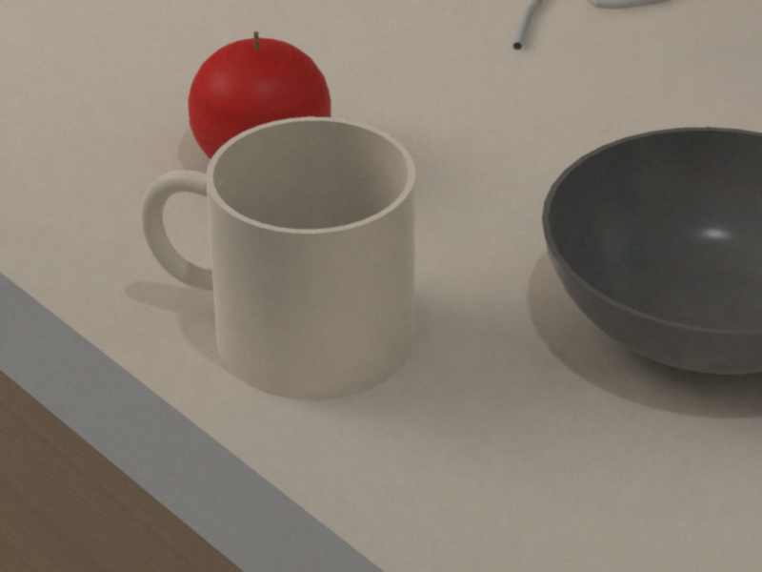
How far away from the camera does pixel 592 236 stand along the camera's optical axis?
1.012 m

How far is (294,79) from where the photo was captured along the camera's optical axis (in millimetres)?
1056

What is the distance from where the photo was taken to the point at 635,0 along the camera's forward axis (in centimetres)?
122.9

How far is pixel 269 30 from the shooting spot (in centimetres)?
121.2

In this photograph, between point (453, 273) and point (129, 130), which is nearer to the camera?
point (453, 273)

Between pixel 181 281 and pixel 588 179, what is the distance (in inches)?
7.77

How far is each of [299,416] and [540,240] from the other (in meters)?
0.174

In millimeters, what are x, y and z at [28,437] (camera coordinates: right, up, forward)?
(-77, -33, 465)

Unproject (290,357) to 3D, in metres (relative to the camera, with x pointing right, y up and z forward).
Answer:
(-0.039, -0.031, 0.938)

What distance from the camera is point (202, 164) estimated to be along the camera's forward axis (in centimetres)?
110.3

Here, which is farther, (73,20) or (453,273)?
(73,20)

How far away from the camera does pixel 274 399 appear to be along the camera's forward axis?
0.951 m

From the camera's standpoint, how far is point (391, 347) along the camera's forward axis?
953mm

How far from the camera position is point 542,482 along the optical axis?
35.67 inches

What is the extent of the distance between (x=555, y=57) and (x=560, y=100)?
4.5 centimetres

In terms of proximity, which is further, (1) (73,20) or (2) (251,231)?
(1) (73,20)

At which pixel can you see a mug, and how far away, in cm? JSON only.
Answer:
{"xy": [303, 281], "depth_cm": 91.2}

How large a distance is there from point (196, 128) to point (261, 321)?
17.1 cm
